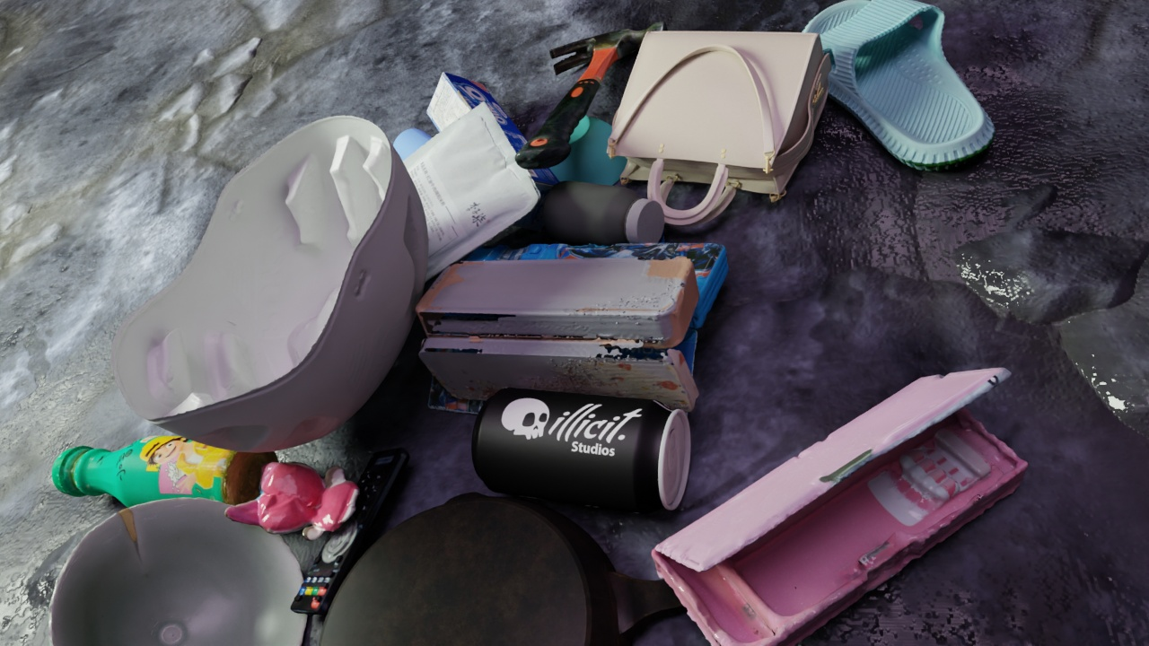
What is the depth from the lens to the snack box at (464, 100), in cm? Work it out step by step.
Edge pixels: (431, 98), (559, 181)
Physical size parallel to the image plane ~ 15.9 cm
Size in pixels = sqrt((559 - 431)**2 + (181 - 98)**2) = 153 px
Focal length ~ 820 px
Depth = focal length * physical size / size in pixels = 820 * 15.9 / 153 = 85.2 cm
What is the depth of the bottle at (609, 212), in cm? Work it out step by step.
Edge pixels: (538, 211), (664, 215)
Physical size parallel to the image plane ~ 11.5 cm
Size in pixels = sqrt((664 - 538)**2 + (215 - 211)**2) = 126 px
Depth = focal length * physical size / size in pixels = 820 * 11.5 / 126 = 74.8 cm
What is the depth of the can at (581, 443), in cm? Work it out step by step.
Edge pixels: (472, 441), (690, 461)
Physical size parallel to the image plane ~ 15.9 cm
Size in pixels = sqrt((690 - 472)**2 + (461 - 441)**2) = 219 px
Depth = focal length * physical size / size in pixels = 820 * 15.9 / 219 = 59.5 cm
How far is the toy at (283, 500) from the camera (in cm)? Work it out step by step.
Edge pixels: (229, 506), (342, 524)
Physical size parallel to the image plane ~ 9.1 cm
Size in pixels = sqrt((342 - 229)**2 + (524 - 506)**2) = 114 px
Depth = focal length * physical size / size in pixels = 820 * 9.1 / 114 = 65.5 cm
